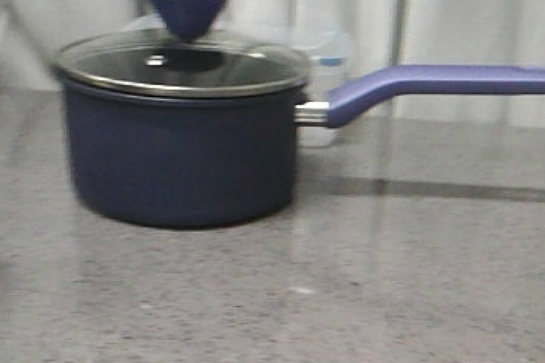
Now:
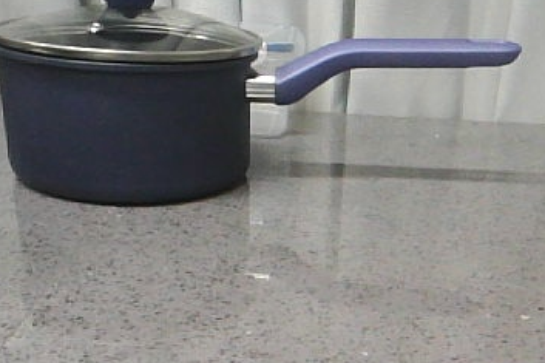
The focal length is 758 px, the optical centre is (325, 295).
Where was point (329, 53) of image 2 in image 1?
[378, 81]
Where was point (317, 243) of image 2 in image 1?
[358, 272]
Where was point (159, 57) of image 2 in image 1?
[215, 93]
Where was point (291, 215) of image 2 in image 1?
[335, 241]
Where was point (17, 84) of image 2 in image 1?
[81, 114]
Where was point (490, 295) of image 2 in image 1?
[524, 338]
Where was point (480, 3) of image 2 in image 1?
[532, 10]
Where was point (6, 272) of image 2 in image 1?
[69, 304]
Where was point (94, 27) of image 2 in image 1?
[155, 59]
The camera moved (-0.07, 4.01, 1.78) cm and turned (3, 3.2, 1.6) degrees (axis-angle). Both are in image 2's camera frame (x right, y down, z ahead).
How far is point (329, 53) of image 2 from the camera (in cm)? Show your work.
Same point in image 1: (378, 81)
Lens distortion: small
With the camera's turn undone = (378, 81) rotated by (-3, -3.2, -1.6) degrees = (330, 123)
Shift in y = 123 − 53 = 70 px
Pixels from centre = 123 − 295 = -172 px
Depth = (focal length × move down − pixels from centre × move ahead) / shift = (758 × 4.01 − (-172) × 1.78) / 70 = (3039.58 − (-306.16)) / 70 = 3345.74 / 70 = 47.8 cm
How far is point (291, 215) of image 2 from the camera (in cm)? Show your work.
Same point in image 1: (335, 241)
Lens distortion: small
With the camera's turn undone = (335, 241) rotated by (-3, -3.2, -1.6) degrees = (292, 281)
Shift in y = 281 − 215 = 66 px
Pixels from centre = 281 − 295 = -14 px
Depth = (focal length × move down − pixels from centre × move ahead) / shift = (758 × 4.01 − (-14) × 1.78) / 66 = (3039.58 − (-24.92)) / 66 = 3064.5 / 66 = 46.4 cm
